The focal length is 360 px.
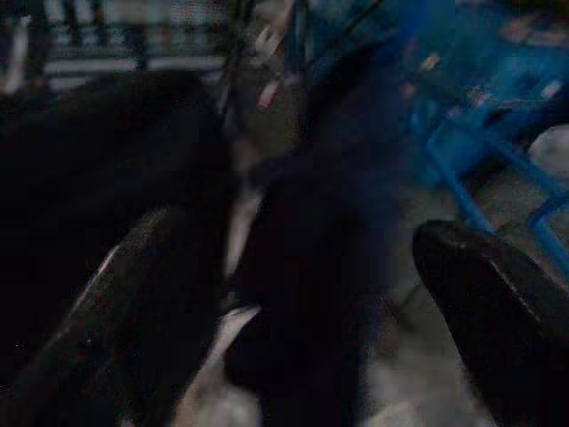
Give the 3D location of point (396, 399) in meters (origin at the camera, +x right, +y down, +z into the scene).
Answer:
(0.259, 0.453, 0.873)

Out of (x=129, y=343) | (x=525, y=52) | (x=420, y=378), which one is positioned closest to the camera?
(x=129, y=343)

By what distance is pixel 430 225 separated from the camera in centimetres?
9.5

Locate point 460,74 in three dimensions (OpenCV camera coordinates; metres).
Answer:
(0.300, -0.240, 0.632)

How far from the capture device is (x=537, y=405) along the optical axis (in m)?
0.061

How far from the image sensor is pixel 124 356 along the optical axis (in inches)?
2.48

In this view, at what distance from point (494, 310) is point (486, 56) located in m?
0.661

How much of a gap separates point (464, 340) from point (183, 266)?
68 millimetres

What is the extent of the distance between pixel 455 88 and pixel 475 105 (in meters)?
0.047

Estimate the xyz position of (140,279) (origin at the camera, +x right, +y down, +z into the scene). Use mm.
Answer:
(-28, 13, 68)

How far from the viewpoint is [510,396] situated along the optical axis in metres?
0.066

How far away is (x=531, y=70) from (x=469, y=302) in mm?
665

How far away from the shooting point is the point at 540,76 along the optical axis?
0.602 metres

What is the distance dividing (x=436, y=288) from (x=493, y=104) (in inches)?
25.27

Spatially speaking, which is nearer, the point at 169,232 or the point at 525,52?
the point at 169,232

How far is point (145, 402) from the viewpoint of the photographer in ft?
0.228

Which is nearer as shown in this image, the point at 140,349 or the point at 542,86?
the point at 140,349

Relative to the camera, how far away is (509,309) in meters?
0.065

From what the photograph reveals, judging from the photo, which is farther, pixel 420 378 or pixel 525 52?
pixel 420 378

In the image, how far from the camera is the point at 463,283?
7.8 centimetres

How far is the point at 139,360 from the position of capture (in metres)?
0.068

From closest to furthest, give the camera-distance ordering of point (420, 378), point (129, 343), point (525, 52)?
point (129, 343), point (525, 52), point (420, 378)
